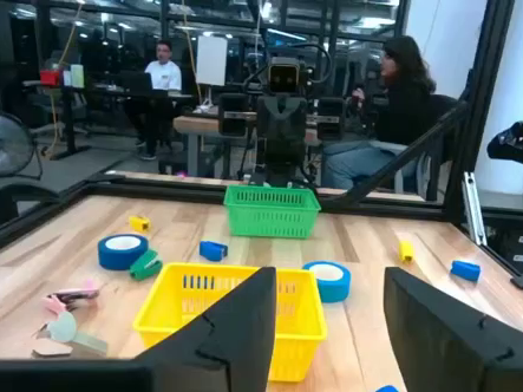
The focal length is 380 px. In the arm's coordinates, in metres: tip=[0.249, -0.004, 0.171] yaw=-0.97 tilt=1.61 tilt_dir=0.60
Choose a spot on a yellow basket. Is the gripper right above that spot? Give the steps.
Yellow basket: at (175, 302)
Going straight down, the gripper lands: below the picture
Gap right in the picture ≈ -0.120 m
Gap up in the picture ≈ 0.237 m
Picture right, in the arm's axes = (cos(yaw), sin(yaw)) = (cos(-0.97), sin(-0.97)) = (0.565, -0.825)
Picture up, in the arm's axes = (-sin(yaw), cos(yaw)) = (0.825, 0.565)
Move = gap right × picture right + gap up × picture up = -0.120 × (0.565, -0.825) + 0.237 × (0.825, 0.565) = (0.128, 0.233) m
Goal = tip + move = (0.249, -0.004) + (0.128, 0.233) = (0.377, 0.229) m
Distance to move = √(0.128² + 0.233²) = 0.266 m
Lined up (within 0.02 m)? 0.266 ≥ 0.02, so no
